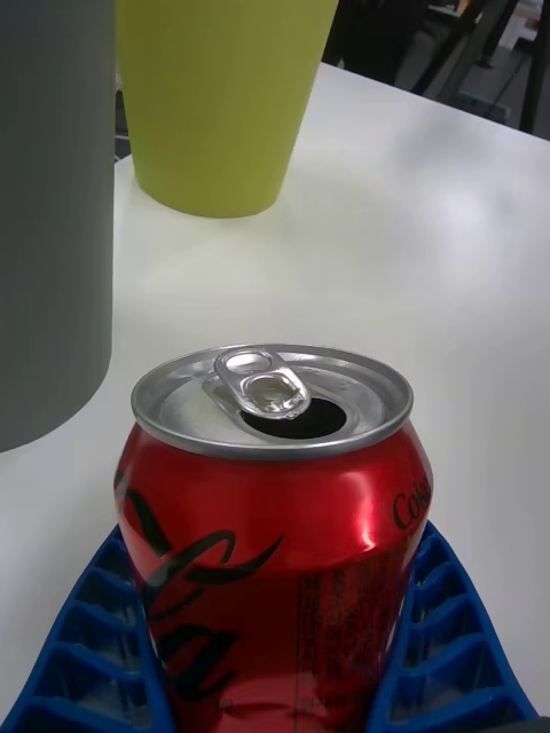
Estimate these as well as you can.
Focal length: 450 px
Is the spot at pixel (36, 337) nearer than 9cm to the camera or not? Yes or no?
no
Is the gap between the camera and the spot at pixel (164, 69) smaller than 50cm? Yes or no?
yes
Give me the range from the camera to the spot at pixel (69, 345).
~24.2cm
Estimate the distance from the camera to the spot at pixel (382, 131).
~70.0cm
